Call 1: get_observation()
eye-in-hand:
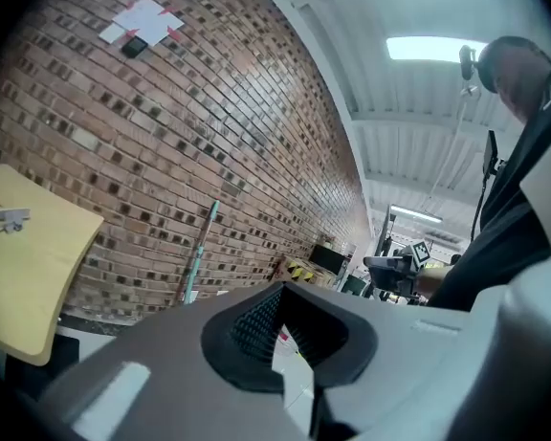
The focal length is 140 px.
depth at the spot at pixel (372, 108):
1398 millimeters
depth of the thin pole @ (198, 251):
713 millimeters
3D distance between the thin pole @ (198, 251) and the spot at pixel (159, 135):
584 millimeters
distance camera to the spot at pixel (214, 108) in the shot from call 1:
578 millimeters
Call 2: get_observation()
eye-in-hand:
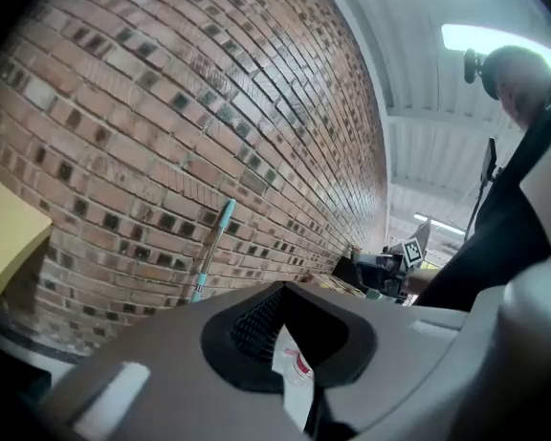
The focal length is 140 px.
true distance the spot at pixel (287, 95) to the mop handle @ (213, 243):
611 millimeters
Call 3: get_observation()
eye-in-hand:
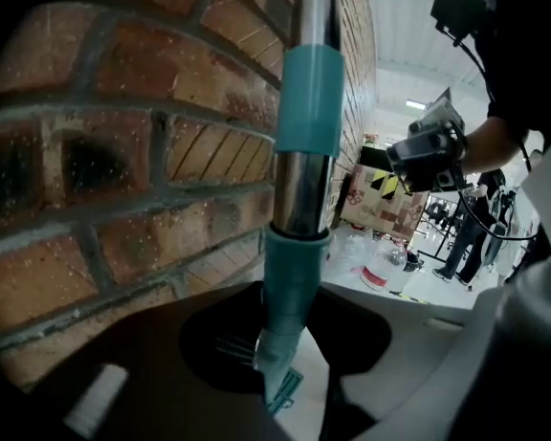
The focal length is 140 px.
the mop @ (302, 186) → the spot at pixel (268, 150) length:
125 millimeters
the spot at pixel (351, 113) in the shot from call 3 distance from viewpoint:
453 millimeters
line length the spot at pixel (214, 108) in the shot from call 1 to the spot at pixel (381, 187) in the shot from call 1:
3910 millimeters
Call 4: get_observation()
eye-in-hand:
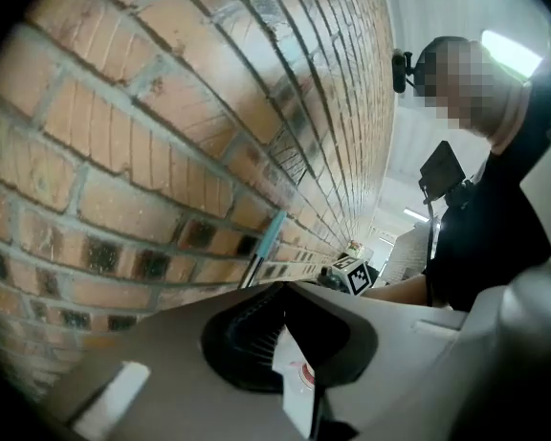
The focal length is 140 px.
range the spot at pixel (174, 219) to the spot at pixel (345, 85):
484 millimeters
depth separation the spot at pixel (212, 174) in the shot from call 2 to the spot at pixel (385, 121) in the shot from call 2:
823 millimeters
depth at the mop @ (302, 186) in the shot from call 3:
53 millimeters
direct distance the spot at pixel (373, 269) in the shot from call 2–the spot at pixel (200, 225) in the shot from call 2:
521 millimeters
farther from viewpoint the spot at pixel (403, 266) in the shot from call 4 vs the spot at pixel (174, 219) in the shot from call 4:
the spot at pixel (403, 266) in the shot from call 4
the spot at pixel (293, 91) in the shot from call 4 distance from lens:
183 millimeters
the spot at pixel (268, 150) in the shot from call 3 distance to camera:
156 millimeters
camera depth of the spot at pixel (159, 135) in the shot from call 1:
469 millimeters
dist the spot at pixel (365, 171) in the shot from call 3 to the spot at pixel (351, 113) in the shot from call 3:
292 millimeters
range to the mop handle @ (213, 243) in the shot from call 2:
449 millimeters
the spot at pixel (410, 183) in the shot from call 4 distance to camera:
2117 millimeters
